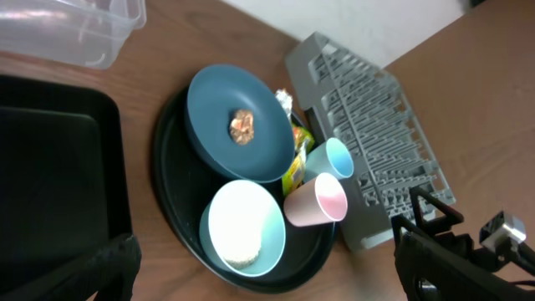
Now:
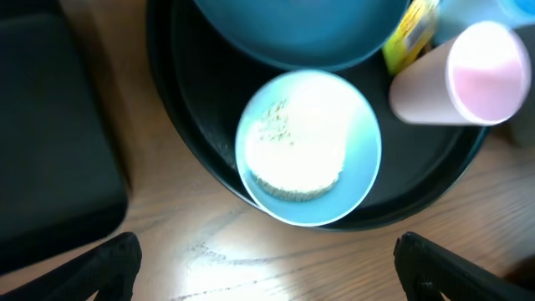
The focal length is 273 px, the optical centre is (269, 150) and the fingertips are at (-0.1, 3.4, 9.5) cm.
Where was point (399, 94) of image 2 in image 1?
[289, 207]
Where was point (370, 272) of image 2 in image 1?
out of view
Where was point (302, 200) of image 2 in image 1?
[236, 268]
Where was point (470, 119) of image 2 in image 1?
[328, 217]
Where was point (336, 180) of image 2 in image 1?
[257, 255]
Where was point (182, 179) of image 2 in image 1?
[151, 244]
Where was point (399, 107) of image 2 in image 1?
[289, 215]
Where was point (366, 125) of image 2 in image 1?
[276, 218]
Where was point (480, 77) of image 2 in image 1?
[328, 200]
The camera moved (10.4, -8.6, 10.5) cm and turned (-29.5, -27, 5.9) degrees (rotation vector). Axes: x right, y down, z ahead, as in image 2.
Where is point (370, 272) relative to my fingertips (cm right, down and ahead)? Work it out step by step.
Same point in image 1: out of view, so can't triangulate
Estimated depth ≈ 27.3 cm
Right of the camera ≈ 10.2 cm
Down from the camera ≈ 12.4 cm
From the fingertips = (right, down, depth) - fingertips = (10.2, 12.4, 27.3) - (-0.1, 3.4, 9.5) = (10.3, 9.0, 17.8) cm
Is that point where the fingertips would close? no
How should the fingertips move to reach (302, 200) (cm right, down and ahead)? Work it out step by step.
Same point in image 1: (236, 268)
Lens distortion: small
With the camera's turn undone = (236, 268) rotated by (29.5, 27, -5.9) degrees = (374, 117)
Parallax in y = 117 - 200 = -83 px
Pixels from centre = 117 - 150 = -33 px
Depth = (focal length × move down - pixels from centre × move ahead) / parallax = (273 × (-8.6) - (-33) × 10.5) / (-83) = (-2347.8 - (-346.5)) / (-83) = -2001.3 / (-83) = 24.1 cm
Right of the camera = (x - centre x) × depth / focal length = (302 - 269) × 24.1 / 273 = 2.9 cm
Down from the camera = (y - centre y) × depth / focal length = (200 - 150) × 24.1 / 273 = 4.4 cm
From the fingertips = (right, down, depth) - fingertips = (2.9, 4.4, 24.1) - (-0.1, 3.4, 9.5) = (3.0, 1.0, 14.6) cm
Is that point where the fingertips would close? no
